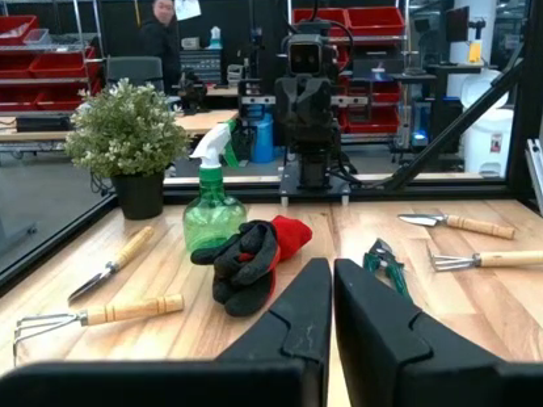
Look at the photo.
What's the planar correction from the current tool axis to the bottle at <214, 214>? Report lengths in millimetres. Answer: Move the gripper 110 mm left and 131 mm down.
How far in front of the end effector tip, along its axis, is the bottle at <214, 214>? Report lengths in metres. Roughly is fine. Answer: About 0.39 m along the axis.
